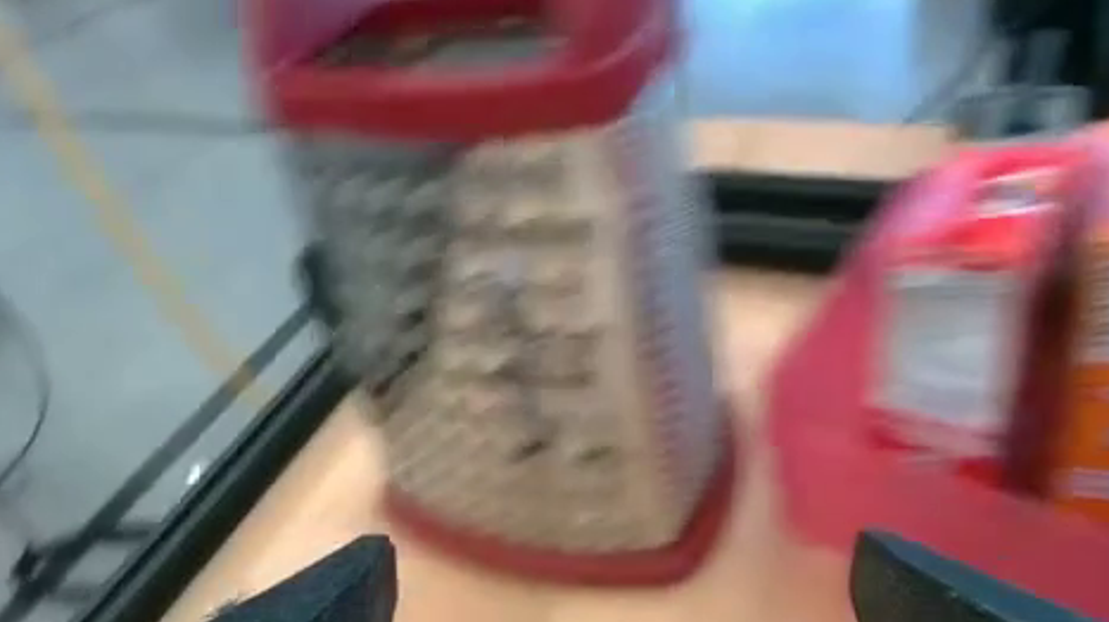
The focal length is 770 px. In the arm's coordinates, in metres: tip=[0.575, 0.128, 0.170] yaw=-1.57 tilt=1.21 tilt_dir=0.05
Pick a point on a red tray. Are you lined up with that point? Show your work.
Red tray: pixel (825, 442)
Going straight down, the gripper lands: below the image
Gap right in the image ≈ 0.069 m
Gap up in the image ≈ 0.119 m
Image right, in the arm's axes = (cos(yaw), sin(yaw)) = (cos(-1.57), sin(-1.57)) = (0.001, -1.000)
Image up, in the arm's axes = (-sin(yaw), cos(yaw)) = (1.000, 0.001)
Move = gap right · image right + gap up · image up = 0.069 · (0.001, -1.000) + 0.119 · (1.000, 0.001) = (0.119, -0.069) m
New position = tip + move = (0.575, 0.128) + (0.119, -0.069) = (0.694, 0.059) m
Distance to move = √(0.119² + (-0.069)²) = 0.138 m
Lined up (within 0.02 m)? 0.138 ≥ 0.02, so no
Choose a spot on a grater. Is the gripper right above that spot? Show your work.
Grater: pixel (492, 274)
Going straight down, the gripper lands: below the image
Gap right in the image ≈ -0.029 m
Gap up in the image ≈ 0.127 m
Image right, in the arm's axes = (cos(yaw), sin(yaw)) = (cos(-1.57), sin(-1.57)) = (0.001, -1.000)
Image up, in the arm's axes = (-sin(yaw), cos(yaw)) = (1.000, 0.001)
Move = gap right · image right + gap up · image up = -0.029 · (0.001, -1.000) + 0.127 · (1.000, 0.001) = (0.127, 0.029) m
New position = tip + move = (0.575, 0.128) + (0.127, 0.029) = (0.702, 0.157) m
Distance to move = √(0.127² + 0.029²) = 0.130 m
Lined up (within 0.02 m)? 0.130 ≥ 0.02, so no
